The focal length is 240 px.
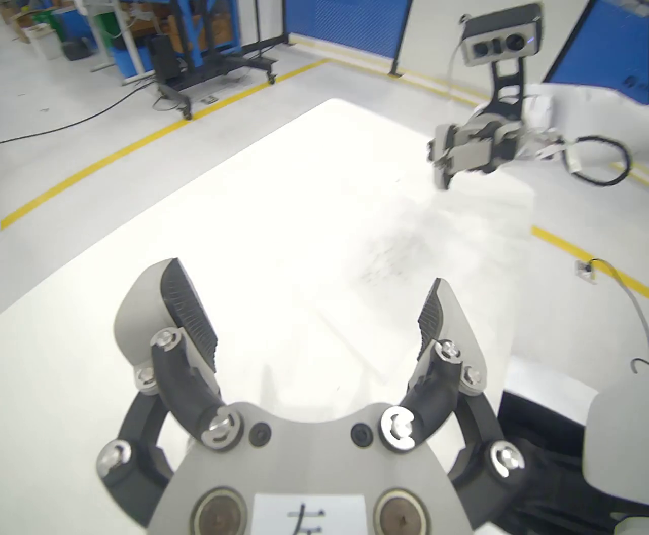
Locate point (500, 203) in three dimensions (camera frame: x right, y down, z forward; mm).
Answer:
(401, -138, 508)

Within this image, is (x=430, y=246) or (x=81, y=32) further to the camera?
(x=81, y=32)

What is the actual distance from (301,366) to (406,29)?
131.63 inches

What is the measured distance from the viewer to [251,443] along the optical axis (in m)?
0.06

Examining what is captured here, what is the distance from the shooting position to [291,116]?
6.434 ft

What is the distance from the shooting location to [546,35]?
5.775 ft

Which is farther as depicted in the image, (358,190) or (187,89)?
(187,89)

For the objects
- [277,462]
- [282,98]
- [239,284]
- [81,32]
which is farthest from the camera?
[81,32]

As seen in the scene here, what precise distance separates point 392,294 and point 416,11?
3176mm

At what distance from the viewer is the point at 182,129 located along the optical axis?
1.77 meters

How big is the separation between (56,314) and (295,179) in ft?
1.42

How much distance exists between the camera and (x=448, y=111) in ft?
7.34

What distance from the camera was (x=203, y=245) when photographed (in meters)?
0.38

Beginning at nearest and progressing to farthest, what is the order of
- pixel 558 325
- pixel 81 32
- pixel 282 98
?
pixel 558 325, pixel 282 98, pixel 81 32

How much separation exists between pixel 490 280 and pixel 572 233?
5.815ft

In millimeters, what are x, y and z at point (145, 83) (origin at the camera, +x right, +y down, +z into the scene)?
(-1639, -1770, 2187)

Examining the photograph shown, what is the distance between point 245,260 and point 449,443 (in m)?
0.36

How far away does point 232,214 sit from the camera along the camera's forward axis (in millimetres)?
423

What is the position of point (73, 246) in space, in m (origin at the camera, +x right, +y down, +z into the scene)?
(-1.237, -0.107, 1.166)

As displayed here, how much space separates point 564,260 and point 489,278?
1.52 metres

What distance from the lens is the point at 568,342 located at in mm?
1080

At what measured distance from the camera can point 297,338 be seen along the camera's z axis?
0.32 metres

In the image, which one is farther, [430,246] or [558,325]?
[558,325]
